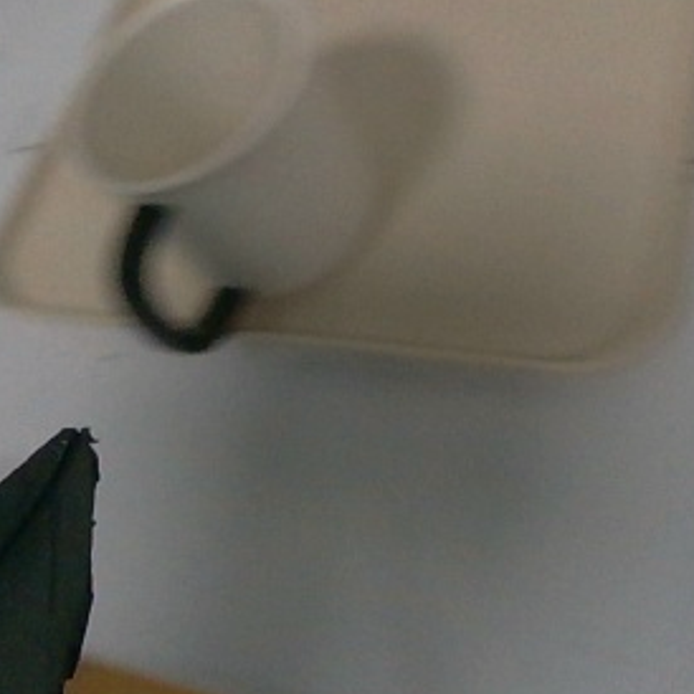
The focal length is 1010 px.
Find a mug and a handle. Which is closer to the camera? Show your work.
Mug: at (262, 150), depth ≈ 32.9 cm
Handle: at (211, 328), depth ≈ 38.1 cm
Compare the depths: 32.9 < 38.1
Closer: mug
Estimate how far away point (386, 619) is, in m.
0.319
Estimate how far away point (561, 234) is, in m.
0.371
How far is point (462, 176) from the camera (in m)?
0.401
